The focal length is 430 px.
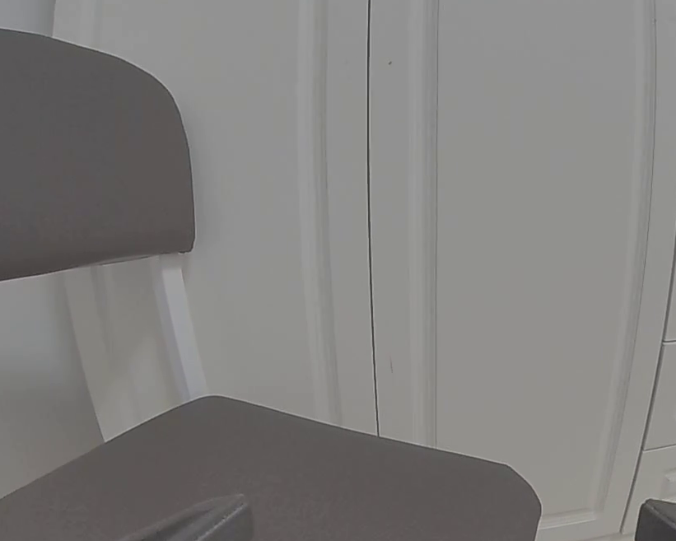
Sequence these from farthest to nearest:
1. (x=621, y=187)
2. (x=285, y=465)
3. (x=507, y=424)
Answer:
(x=507, y=424)
(x=621, y=187)
(x=285, y=465)

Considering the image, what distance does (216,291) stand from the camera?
510 mm

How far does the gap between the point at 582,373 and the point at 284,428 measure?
385 millimetres

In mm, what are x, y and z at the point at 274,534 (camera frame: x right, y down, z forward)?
(-48, 169, 253)

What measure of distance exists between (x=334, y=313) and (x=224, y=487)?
9.52 inches

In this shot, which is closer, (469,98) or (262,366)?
(469,98)

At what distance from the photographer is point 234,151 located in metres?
0.48

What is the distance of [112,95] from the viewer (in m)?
0.39

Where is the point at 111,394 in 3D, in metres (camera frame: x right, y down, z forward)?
(-0.314, 0.161, 0.556)

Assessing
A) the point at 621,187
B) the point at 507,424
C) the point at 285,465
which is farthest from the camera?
the point at 507,424

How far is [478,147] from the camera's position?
0.45 metres

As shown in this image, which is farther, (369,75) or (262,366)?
(262,366)

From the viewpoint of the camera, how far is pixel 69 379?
2.206ft

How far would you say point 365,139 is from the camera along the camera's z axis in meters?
0.46

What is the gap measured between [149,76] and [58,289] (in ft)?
1.30

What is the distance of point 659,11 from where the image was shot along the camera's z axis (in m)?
0.39

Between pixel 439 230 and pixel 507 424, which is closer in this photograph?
pixel 439 230

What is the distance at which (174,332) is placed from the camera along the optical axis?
0.47 metres

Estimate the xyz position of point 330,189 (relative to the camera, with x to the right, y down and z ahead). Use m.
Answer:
(-0.010, -0.089, 0.475)

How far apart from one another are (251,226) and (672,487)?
30.09 inches

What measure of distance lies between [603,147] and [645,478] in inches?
20.61

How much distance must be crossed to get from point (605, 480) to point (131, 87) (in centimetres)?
79.8

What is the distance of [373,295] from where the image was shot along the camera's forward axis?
0.49m
